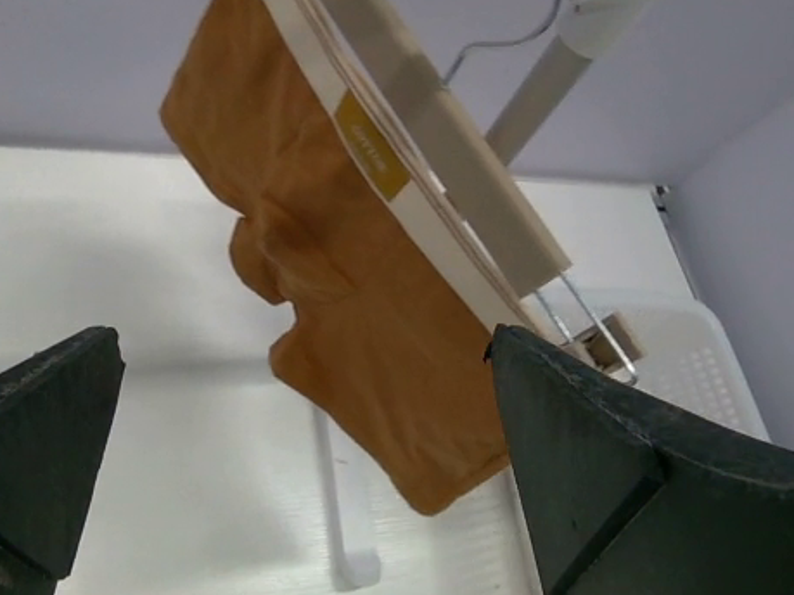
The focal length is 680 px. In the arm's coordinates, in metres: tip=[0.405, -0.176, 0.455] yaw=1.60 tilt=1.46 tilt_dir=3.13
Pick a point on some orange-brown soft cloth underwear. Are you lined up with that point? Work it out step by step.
Orange-brown soft cloth underwear: at (383, 348)
Going straight down, the gripper lands at: (128, 585)
Gap right in the picture ≈ 0.102 m
Gap up in the picture ≈ 0.097 m
Picture right, in the arm's axes = (cos(yaw), sin(yaw)) = (cos(1.60), sin(1.60)) = (-0.029, 1.000)
Picture up, in the arm's axes = (-sin(yaw), cos(yaw)) = (-1.000, -0.029)
Move = gap right × picture right + gap up × picture up = 0.102 × (-0.029, 1.000) + 0.097 × (-1.000, -0.029) = (-0.100, 0.099) m
Target = tip + move = (0.405, -0.176) + (-0.100, 0.099) = (0.305, -0.077) m
Distance to move = √((-0.100)² + 0.099²) = 0.141 m
Lined up (within 0.02 m)? 0.141 ≥ 0.02, so no
